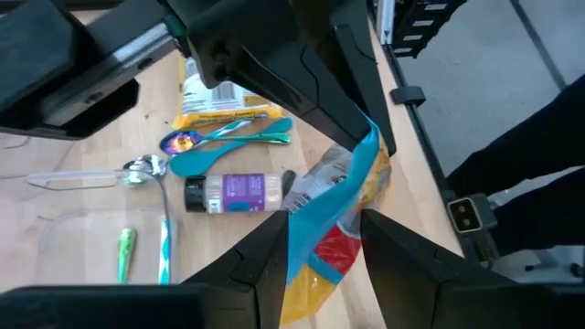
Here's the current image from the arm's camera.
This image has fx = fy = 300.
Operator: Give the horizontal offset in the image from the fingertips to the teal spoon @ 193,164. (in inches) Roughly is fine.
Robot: Left: 6 inches.
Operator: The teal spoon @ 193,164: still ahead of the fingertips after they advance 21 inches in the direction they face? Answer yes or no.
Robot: No.
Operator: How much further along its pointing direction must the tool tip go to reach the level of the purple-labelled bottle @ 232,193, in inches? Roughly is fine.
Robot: 8 inches.
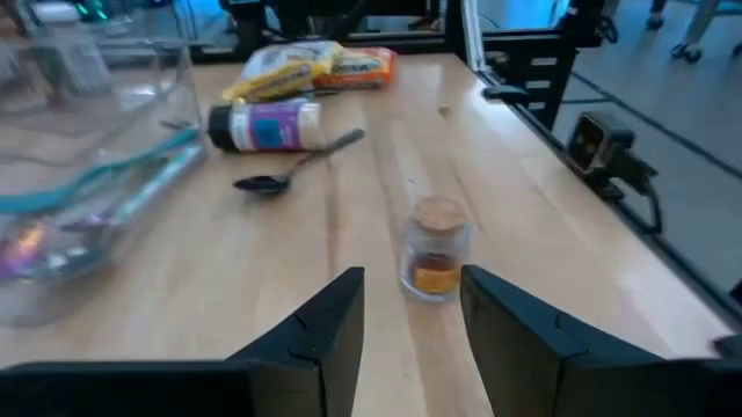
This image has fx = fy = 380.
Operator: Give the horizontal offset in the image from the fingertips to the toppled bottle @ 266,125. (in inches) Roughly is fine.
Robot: Left: 5 inches.
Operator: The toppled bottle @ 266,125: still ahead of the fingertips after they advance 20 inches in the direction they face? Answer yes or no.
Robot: No.
